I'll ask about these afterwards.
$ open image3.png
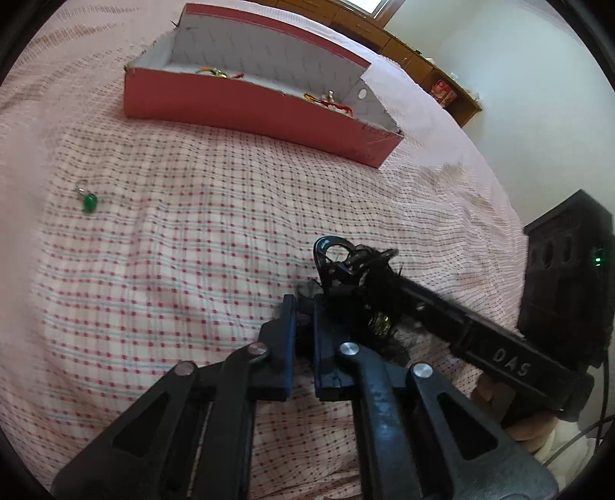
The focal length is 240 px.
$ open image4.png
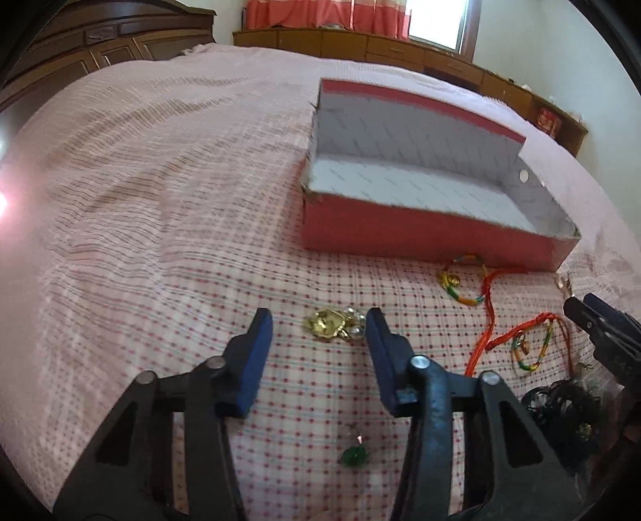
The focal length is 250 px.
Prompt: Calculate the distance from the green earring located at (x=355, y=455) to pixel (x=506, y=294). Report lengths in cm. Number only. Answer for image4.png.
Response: 15.6

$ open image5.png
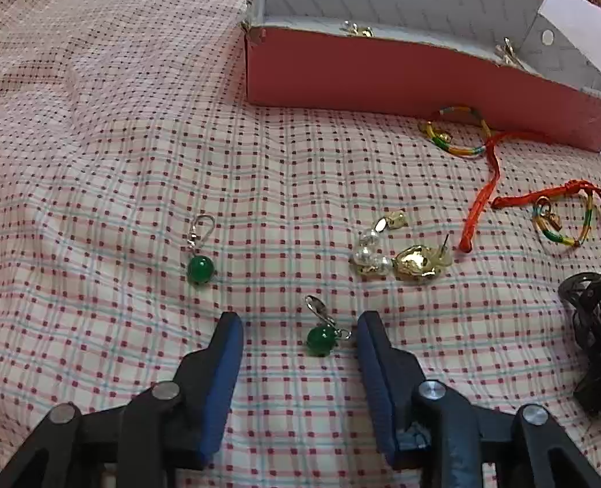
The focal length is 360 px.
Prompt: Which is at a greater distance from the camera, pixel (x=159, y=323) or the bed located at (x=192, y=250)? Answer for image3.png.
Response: bed located at (x=192, y=250)

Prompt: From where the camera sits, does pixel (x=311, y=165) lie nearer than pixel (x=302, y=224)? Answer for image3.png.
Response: no

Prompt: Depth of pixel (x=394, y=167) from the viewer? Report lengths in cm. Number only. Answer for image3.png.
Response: 26.4

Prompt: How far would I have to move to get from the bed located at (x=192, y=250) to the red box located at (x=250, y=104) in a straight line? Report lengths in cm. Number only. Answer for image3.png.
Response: 13.6

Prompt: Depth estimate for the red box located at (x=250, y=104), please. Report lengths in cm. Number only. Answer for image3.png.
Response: 17.3

